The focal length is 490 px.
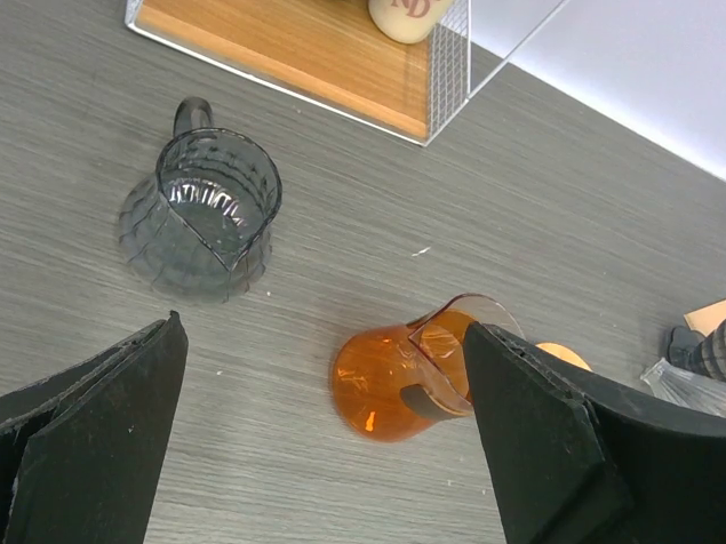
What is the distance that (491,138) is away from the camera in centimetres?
58.4

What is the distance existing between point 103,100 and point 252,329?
0.218 metres

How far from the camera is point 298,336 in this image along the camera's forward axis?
0.386 m

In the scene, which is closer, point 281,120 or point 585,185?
point 281,120

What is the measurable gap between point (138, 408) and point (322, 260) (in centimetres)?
31.5

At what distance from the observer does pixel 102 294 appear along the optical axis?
0.329 m

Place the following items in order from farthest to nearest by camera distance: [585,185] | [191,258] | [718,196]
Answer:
[718,196]
[585,185]
[191,258]

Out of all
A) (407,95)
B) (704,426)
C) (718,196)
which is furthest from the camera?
(718,196)

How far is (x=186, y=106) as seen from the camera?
12.77 inches

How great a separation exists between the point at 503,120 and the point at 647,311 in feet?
0.941

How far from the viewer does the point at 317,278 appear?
0.412m

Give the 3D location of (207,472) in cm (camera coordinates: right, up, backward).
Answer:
(-10.4, -13.4, -32.2)

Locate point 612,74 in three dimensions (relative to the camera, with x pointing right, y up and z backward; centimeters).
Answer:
(34.2, 27.1, -69.3)

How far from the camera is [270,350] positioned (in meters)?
0.371

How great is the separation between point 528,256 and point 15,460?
529 mm

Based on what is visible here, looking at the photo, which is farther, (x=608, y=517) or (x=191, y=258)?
(x=191, y=258)

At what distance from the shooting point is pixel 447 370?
326 mm

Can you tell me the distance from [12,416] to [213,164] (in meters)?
0.297

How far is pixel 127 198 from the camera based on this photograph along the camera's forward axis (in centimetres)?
33.7

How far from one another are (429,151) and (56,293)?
1.226 ft

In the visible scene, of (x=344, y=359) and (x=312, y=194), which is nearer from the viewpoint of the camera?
(x=344, y=359)

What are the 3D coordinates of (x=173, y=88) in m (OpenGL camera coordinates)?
(-0.162, 0.156, -0.411)

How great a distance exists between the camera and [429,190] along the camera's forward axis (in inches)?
19.98
